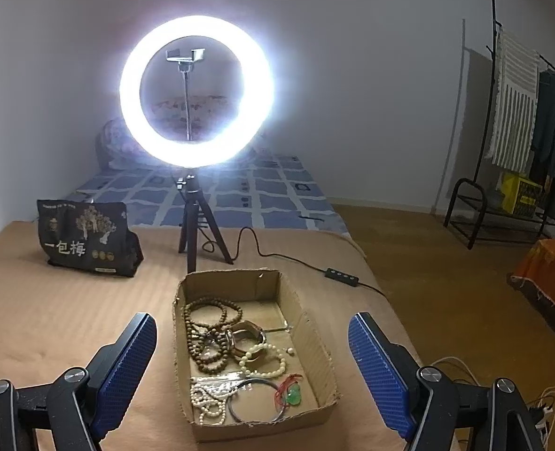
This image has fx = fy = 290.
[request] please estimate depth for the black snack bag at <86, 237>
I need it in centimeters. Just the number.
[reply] 47.8
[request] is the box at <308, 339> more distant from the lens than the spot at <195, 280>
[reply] No
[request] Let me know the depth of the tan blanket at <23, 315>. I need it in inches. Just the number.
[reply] 13.5
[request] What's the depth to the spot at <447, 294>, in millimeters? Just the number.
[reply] 1110
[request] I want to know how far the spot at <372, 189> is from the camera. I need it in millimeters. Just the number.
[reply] 1929
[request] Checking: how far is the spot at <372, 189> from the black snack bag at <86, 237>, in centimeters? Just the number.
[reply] 180.3
